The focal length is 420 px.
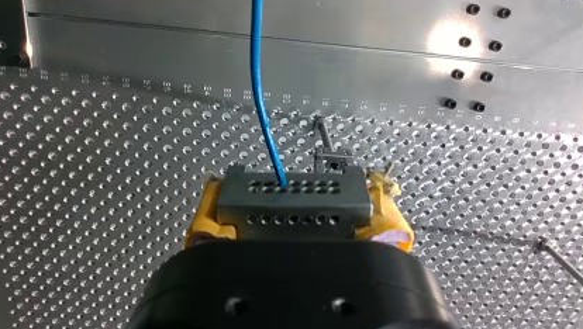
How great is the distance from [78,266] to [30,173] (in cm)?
12.6

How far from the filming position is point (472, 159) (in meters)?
0.47

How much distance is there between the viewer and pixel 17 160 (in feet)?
1.56

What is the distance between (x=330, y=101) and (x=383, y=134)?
6.9cm

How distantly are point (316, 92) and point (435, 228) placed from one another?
21.7cm

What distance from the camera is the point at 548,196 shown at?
485 millimetres

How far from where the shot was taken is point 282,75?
0.44 metres

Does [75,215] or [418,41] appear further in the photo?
[75,215]

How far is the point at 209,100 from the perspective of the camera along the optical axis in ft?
1.48

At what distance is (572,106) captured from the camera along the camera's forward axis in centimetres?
44.9

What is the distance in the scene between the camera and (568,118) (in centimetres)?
45.4

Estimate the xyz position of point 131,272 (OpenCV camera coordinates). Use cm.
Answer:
(-19.7, 13.3, 52.4)

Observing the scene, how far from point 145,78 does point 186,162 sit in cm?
9.8

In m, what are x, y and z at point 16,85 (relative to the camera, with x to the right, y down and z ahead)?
(-0.286, -0.082, 0.447)

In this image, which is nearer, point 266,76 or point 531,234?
point 266,76

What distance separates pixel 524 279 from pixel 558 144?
176 mm

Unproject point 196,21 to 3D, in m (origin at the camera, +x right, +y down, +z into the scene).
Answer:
(-0.094, -0.141, 0.426)

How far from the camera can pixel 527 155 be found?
46.8cm

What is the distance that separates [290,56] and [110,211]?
27.3 centimetres

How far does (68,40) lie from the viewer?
0.43 meters
